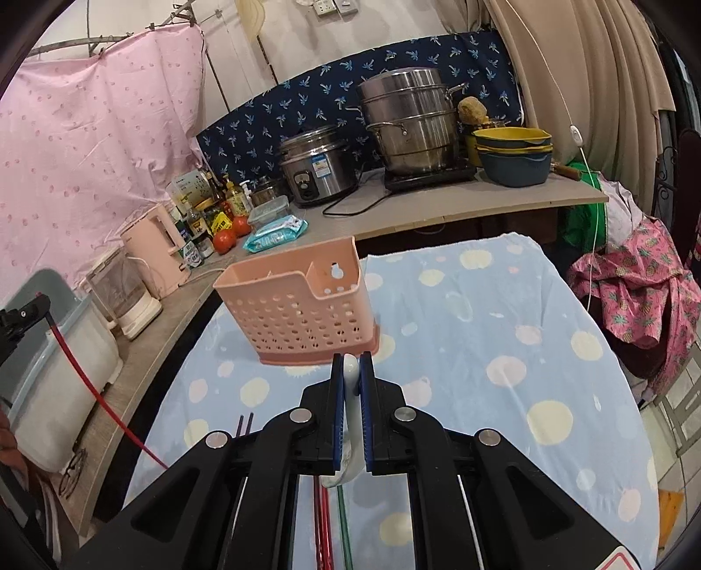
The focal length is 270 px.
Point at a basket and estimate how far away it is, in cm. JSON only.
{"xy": [300, 303], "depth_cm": 31.1}
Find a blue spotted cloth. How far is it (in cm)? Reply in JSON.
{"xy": [487, 339], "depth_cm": 31.2}
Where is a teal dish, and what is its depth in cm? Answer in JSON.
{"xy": [515, 171], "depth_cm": 56.2}
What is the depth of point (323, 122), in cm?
96.5
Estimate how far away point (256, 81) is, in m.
0.927
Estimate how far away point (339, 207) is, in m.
0.825
